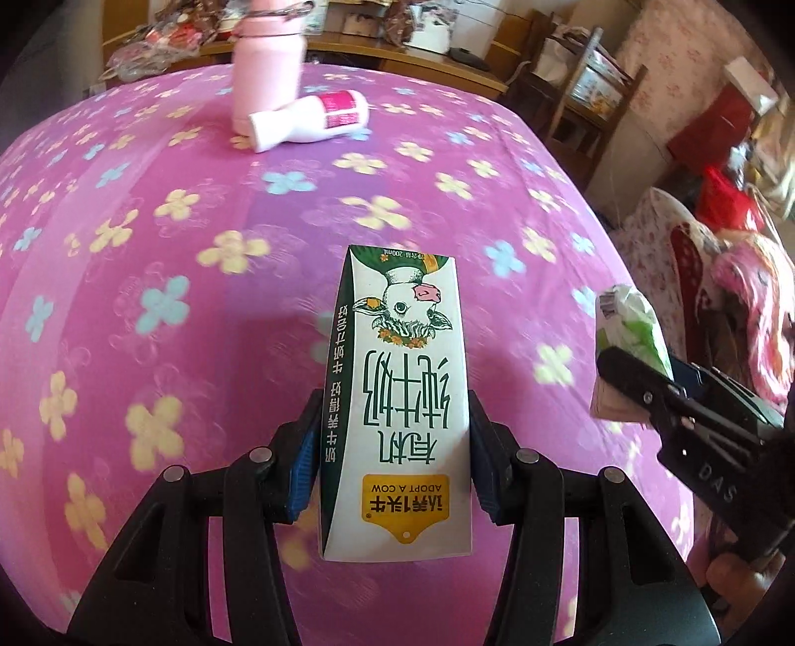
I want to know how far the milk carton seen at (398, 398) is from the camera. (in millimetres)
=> roughly 95 mm
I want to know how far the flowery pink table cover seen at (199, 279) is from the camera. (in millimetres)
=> roughly 155 mm
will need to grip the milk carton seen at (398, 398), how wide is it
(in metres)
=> roughly 0.047 m
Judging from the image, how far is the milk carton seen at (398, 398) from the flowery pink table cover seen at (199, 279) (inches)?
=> roughly 5.6 in
